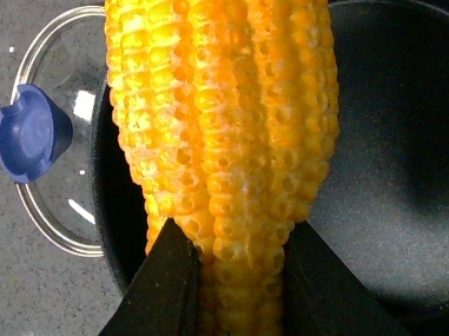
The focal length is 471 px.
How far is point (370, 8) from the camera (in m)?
0.204
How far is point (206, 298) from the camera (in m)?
0.079
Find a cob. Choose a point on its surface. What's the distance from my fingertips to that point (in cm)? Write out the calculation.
Where the fingertips would meet: at (216, 205), depth: about 10.0 cm
Cob: at (215, 47), depth: about 8.0 cm
Ahead = object depth - fingertip depth = 8.0 - 10.0 = -2.0 cm
Right of the fingertips: about -0.2 cm
Down from the fingertips: about -3.1 cm
Straight-line distance = sqrt(ahead^2 + right^2 + down^2) = sqrt((-2.0)^2 + (-0.2)^2 + (-3.1)^2) = 3.7 cm
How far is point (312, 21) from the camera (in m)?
0.085
